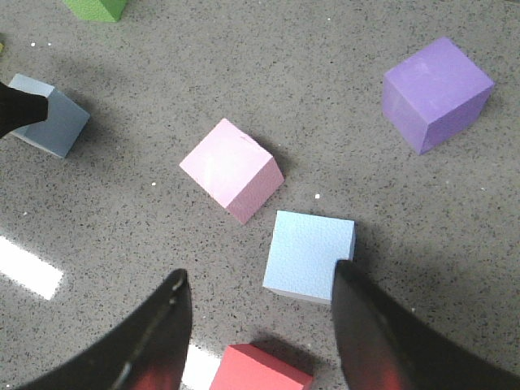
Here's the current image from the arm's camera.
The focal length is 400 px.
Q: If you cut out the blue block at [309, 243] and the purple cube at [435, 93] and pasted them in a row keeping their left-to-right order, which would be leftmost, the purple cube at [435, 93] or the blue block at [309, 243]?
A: The blue block.
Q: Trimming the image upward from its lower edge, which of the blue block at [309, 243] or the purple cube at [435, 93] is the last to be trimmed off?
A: The purple cube.
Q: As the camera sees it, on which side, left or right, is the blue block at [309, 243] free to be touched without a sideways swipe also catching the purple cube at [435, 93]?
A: Left.
